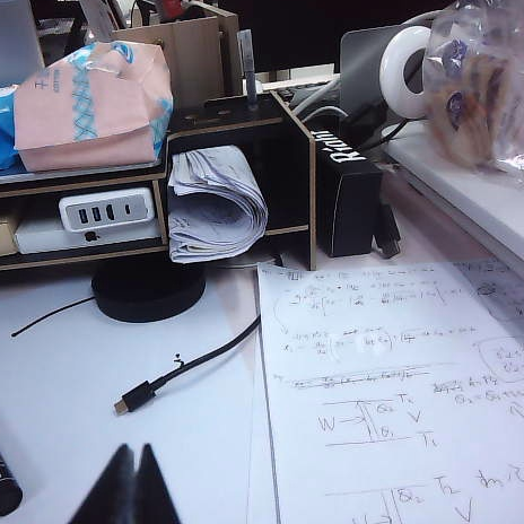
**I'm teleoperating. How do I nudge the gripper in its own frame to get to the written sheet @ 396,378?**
138 mm to the right; 159 mm down; 178 mm forward

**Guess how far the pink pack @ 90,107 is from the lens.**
Approx. 397 mm

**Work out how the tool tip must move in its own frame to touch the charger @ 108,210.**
63 mm to the left; 113 mm down; 320 mm forward

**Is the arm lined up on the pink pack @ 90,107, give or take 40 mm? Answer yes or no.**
No

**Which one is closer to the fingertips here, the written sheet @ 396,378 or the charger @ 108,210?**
The written sheet

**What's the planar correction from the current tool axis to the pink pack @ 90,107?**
72 mm to the left; 31 mm down

